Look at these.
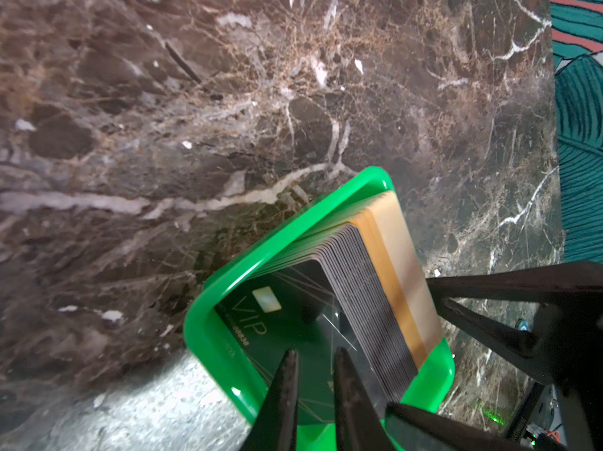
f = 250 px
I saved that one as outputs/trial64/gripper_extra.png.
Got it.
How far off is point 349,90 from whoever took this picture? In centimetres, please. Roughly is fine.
15 cm
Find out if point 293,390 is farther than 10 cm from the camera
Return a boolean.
False
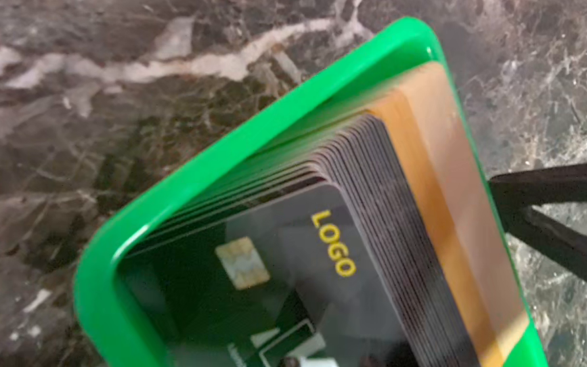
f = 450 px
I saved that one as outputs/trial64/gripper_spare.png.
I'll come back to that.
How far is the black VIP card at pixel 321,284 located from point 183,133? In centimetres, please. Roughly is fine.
5 cm
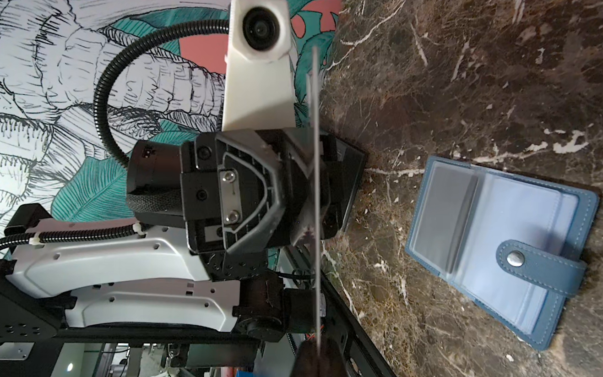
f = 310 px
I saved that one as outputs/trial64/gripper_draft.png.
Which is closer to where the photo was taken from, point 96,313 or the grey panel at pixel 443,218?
The grey panel at pixel 443,218
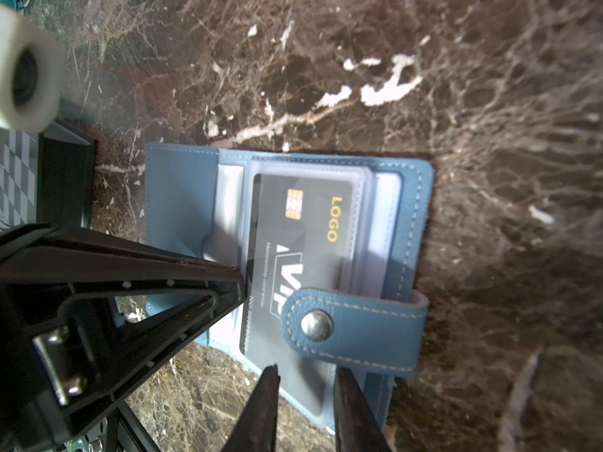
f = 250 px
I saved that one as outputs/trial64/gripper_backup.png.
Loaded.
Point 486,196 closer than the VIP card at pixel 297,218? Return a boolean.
True
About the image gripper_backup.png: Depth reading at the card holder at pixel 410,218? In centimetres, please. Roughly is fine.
8 cm
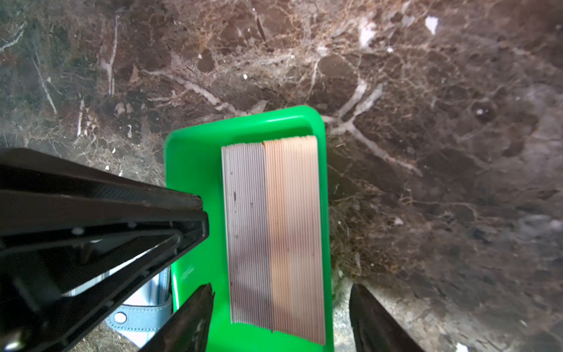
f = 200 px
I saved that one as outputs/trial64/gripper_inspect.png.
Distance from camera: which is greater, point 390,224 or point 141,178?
Point 141,178
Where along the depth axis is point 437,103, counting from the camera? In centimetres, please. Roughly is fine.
10 cm
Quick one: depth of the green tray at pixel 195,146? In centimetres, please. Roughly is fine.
12 cm
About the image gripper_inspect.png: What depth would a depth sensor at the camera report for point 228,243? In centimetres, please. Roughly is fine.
10 cm
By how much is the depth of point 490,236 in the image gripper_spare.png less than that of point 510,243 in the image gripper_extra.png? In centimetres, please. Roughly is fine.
15 cm
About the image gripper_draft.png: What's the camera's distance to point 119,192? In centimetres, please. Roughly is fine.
68 cm
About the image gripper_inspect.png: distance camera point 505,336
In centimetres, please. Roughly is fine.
9 cm
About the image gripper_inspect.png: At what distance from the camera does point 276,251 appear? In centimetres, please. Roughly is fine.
9 cm
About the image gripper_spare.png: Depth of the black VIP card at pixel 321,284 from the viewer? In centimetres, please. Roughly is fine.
10 cm
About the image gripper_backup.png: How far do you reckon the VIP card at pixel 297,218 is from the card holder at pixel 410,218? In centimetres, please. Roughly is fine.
4 cm
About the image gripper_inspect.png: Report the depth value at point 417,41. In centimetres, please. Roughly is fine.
10 cm
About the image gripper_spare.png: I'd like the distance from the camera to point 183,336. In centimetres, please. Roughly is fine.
11 cm
